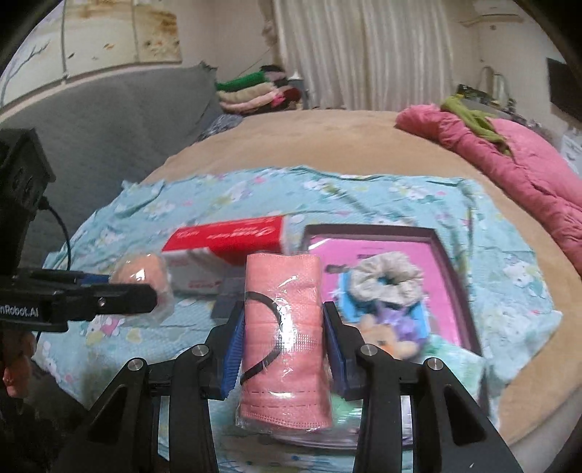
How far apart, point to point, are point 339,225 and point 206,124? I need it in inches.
56.0
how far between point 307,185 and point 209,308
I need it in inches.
14.6
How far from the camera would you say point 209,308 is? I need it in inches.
11.7
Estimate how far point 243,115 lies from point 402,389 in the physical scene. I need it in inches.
78.4
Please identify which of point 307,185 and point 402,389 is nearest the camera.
point 402,389
